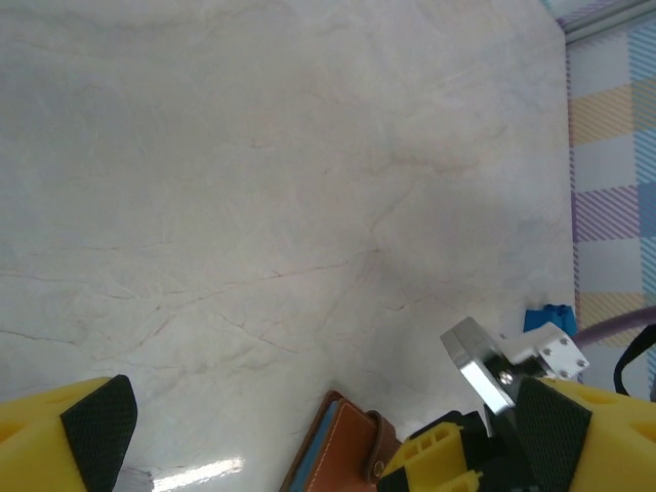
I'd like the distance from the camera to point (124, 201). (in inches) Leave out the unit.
7.6

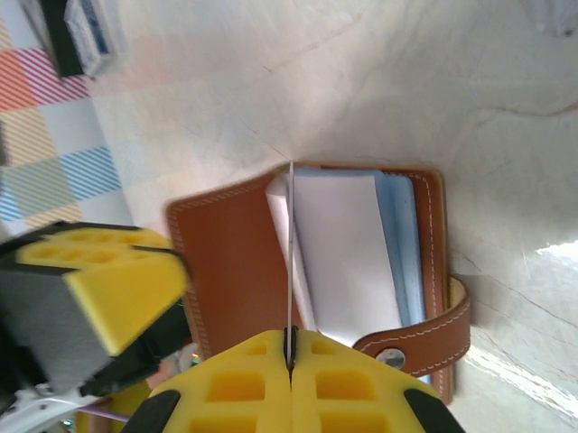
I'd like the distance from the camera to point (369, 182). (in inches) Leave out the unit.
5.0

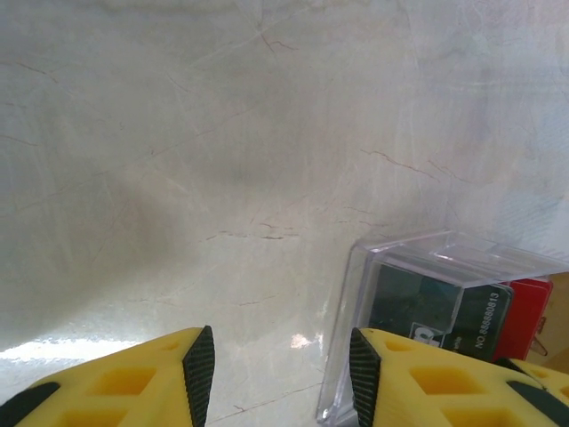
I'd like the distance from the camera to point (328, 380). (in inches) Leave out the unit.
7.3

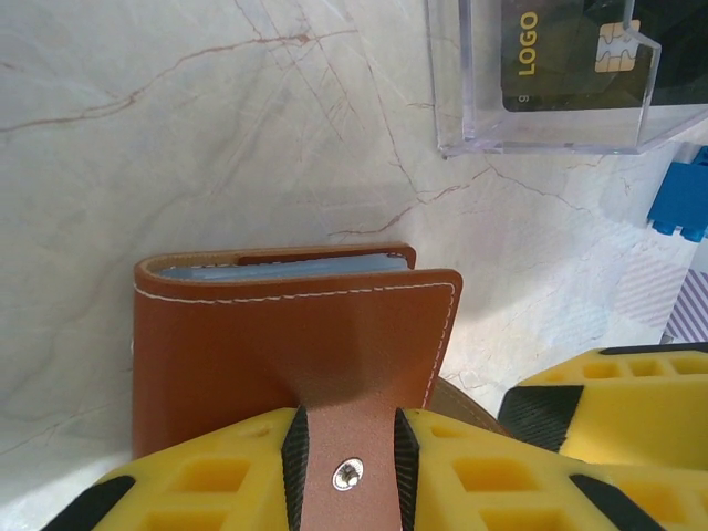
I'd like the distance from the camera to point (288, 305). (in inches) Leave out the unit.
3.3

